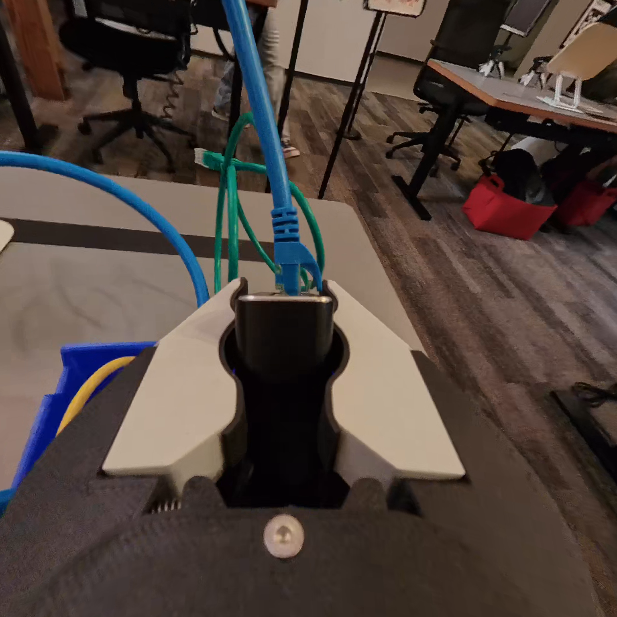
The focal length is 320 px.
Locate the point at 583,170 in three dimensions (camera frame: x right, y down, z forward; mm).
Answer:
(1922, -977, 2500)

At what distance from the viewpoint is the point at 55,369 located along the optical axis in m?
0.276

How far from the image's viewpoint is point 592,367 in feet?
5.350

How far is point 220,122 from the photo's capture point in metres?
2.522

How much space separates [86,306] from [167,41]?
188.7cm

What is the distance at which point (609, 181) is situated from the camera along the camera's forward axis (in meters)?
2.825

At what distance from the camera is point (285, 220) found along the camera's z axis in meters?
0.102

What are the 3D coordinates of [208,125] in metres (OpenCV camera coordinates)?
(-0.783, -1.397, 2.424)

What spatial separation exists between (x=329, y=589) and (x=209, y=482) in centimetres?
2.6

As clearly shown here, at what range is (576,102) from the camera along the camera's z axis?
192.2 centimetres

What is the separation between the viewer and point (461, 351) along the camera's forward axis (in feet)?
4.815

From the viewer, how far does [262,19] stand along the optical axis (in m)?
1.484

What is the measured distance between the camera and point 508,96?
1.782 metres

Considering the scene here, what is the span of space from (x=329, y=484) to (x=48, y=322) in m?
0.344

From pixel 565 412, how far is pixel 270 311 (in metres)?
1.701

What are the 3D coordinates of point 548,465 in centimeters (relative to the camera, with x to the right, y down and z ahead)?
(81.5, 54.6, 119.0)

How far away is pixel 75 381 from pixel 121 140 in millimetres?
2244

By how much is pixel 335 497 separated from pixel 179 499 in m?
0.052
